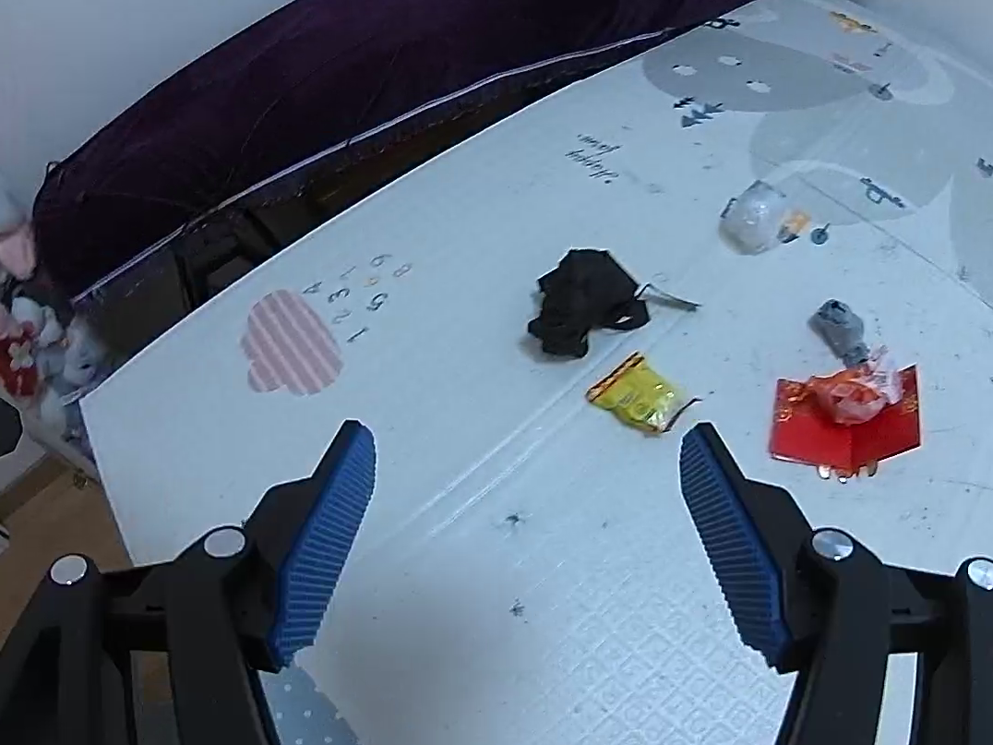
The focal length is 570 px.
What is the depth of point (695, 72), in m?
0.88
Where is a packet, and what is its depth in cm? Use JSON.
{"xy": [847, 430], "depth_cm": 46.9}
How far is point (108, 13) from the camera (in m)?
0.58
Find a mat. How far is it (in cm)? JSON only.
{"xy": [621, 619], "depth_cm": 38.8}
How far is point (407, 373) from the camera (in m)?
0.54
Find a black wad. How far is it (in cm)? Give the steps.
Pixel: (589, 303)
Endpoints: (539, 349), (626, 270)
Span in pixels = √((626 − 539)² + (349 − 270)²) = 118 px
Actual span ≈ 11.4 cm
Depth = focal length × actual span ÷ span in pixels = 570 × 11.4 ÷ 118 = 55.1 cm
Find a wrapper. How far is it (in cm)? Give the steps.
Pixel: (637, 404)
Endpoints: (619, 420), (659, 375)
Span in pixels = √((659 − 619)² + (420 − 375)²) = 60 px
Actual span ≈ 5.4 cm
Depth = focal length × actual span ÷ span in pixels = 570 × 5.4 ÷ 60 = 51.3 cm
